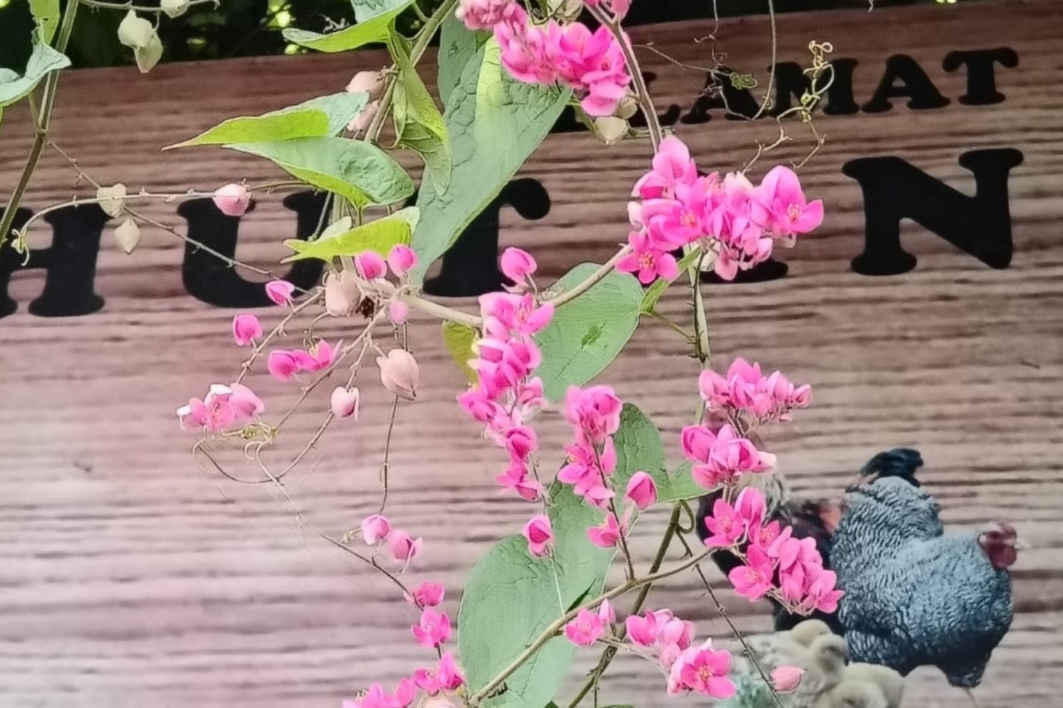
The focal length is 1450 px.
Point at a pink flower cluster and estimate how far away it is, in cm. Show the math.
Position in the image: (509, 382)
Endpoints: (513, 490), (522, 271)
Size in the image = √((522 − 513)² + (490 − 271)²) = 219 px
Real size ≈ 8.9 cm
Depth = focal length × real size ÷ size in the image = 1450 × 8.9 ÷ 219 = 58.9 cm
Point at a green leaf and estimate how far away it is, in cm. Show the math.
Position in the image: (483, 147)
Endpoints: (414, 281), (517, 81)
Size in the image = √((517 − 414)² + (281 − 81)²) = 225 px
Real size ≈ 9.9 cm
Depth = focal length × real size ÷ size in the image = 1450 × 9.9 ÷ 225 = 63.8 cm
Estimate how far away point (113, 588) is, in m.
0.898
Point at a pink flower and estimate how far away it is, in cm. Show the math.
Position in the image: (784, 204)
Endpoints: (763, 180), (809, 231)
Size in the image = √((809 − 763)² + (231 − 180)²) = 69 px
Real size ≈ 2.7 cm
Depth = focal length × real size ÷ size in the image = 1450 × 2.7 ÷ 69 = 56.7 cm
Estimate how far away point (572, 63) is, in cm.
56.4
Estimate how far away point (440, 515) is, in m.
0.889
